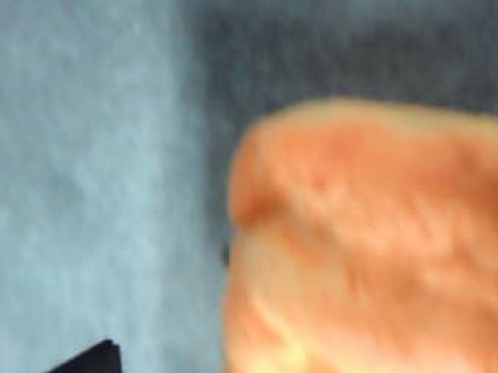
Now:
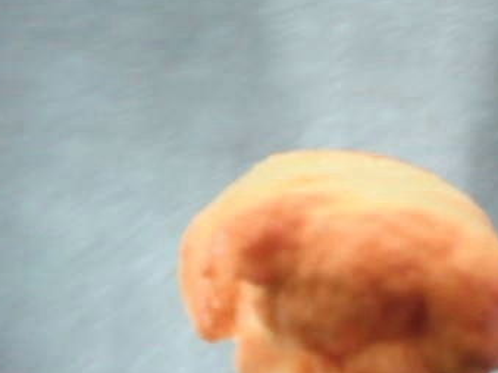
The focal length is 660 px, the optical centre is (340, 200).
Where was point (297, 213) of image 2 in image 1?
moved
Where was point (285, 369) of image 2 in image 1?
moved
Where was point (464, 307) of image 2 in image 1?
moved
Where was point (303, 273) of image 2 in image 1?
moved
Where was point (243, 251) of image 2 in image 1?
moved
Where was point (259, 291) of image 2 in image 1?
moved
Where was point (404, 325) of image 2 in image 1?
moved
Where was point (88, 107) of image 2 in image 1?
out of view
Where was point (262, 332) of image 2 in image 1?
moved
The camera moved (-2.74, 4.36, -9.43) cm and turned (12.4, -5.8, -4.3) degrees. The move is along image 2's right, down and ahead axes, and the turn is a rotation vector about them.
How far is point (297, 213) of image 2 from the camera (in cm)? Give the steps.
Same point in image 1: it moved, so can't triangulate
Depth by eye ≈ 8.7 cm
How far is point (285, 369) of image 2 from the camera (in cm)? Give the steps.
Same point in image 1: it moved, so can't triangulate
Depth by eye ≈ 8.3 cm
